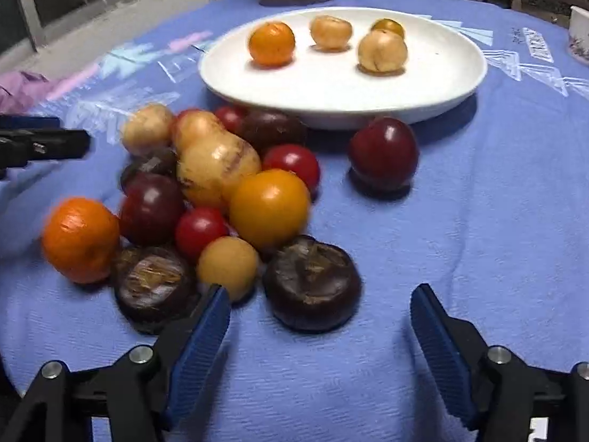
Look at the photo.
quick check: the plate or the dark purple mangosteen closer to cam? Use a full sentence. The nearer to the camera, of the plate and the dark purple mangosteen, is the dark purple mangosteen.
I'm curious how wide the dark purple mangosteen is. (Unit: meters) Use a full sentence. The width across the dark purple mangosteen works out to 0.040 metres.
